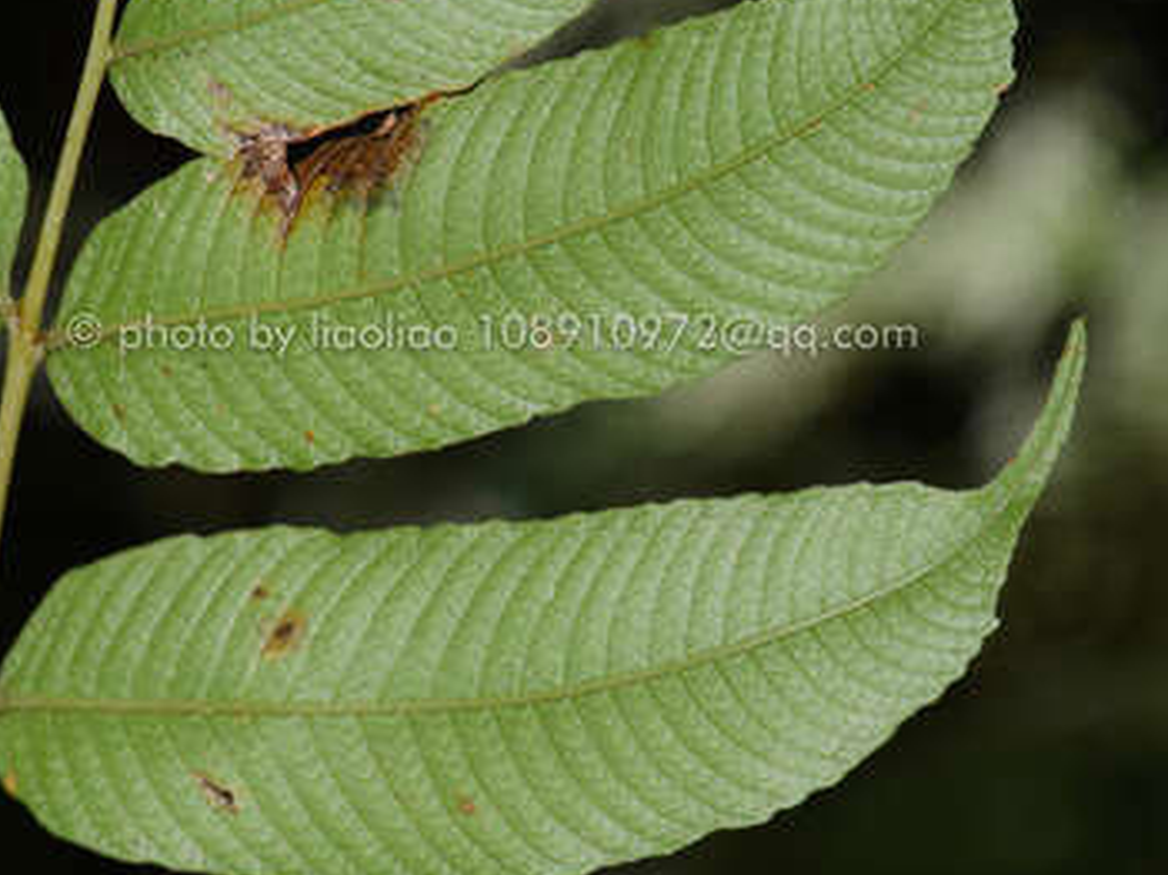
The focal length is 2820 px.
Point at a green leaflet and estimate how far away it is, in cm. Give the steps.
Location: (502, 679)
Edges: (1, 759), (992, 599)
Apparent span = sqrt((992 - 1)^2 + (759 - 599)^2) = 1004 px
Real span ≈ 8.6 cm
Distance = focal length * real span / apparent span = 2820 * 8.6 / 1004 = 24.2 cm
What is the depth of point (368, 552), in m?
0.247
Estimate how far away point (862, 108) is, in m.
0.239
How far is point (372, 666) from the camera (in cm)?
24.4
